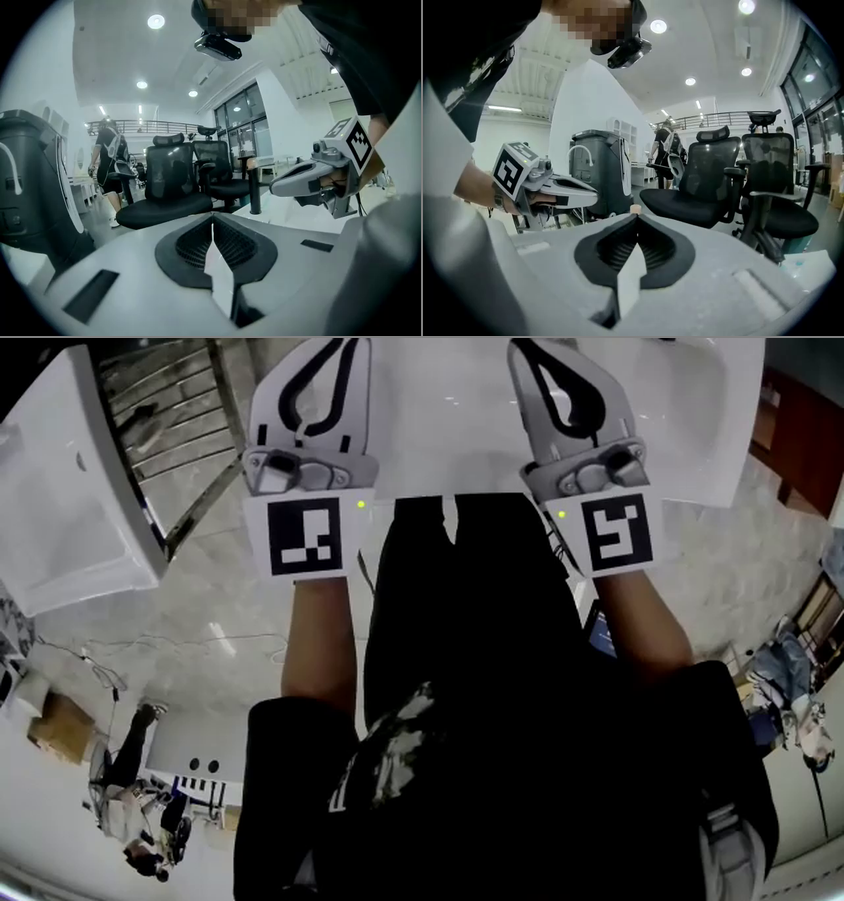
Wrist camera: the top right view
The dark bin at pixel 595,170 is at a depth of 1.0 m.
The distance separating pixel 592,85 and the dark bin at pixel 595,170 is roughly 2.3 m.
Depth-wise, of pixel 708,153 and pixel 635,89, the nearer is pixel 708,153.
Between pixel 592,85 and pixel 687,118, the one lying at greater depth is pixel 687,118.
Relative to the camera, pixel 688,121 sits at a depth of 5.2 m.
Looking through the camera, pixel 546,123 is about 3.1 m away.
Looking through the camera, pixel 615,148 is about 1.1 m away.
